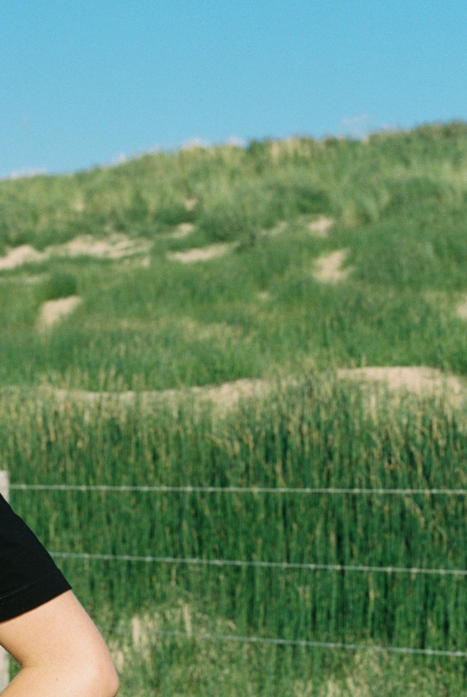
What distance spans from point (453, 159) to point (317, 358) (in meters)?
14.7

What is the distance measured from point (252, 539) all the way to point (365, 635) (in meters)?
0.58

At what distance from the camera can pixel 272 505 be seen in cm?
458

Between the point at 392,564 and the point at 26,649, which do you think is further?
the point at 392,564

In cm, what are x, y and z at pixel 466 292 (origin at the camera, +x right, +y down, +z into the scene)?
(279, -67, 1422)

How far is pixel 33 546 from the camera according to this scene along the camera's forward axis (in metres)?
1.05

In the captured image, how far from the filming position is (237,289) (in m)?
15.4

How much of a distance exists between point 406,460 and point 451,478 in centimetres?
20

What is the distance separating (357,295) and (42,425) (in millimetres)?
7689

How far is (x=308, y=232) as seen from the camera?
1885 cm

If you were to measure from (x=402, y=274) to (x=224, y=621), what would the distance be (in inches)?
429

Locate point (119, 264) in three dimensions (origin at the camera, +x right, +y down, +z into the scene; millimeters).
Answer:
(-1852, -1376, 19617)

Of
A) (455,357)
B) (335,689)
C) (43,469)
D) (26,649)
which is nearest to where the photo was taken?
(26,649)

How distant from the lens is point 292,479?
496cm

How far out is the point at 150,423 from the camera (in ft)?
18.6

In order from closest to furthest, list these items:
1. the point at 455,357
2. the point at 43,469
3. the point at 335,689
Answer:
the point at 335,689
the point at 43,469
the point at 455,357

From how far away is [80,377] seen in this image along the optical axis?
9666 millimetres

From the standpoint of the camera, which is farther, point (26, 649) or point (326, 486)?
point (326, 486)

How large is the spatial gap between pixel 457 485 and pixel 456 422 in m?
0.32

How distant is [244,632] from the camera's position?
4.45m

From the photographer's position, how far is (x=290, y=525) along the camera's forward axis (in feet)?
14.9

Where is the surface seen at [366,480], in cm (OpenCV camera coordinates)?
(53, 53, 478)

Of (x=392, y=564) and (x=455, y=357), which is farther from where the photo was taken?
(x=455, y=357)
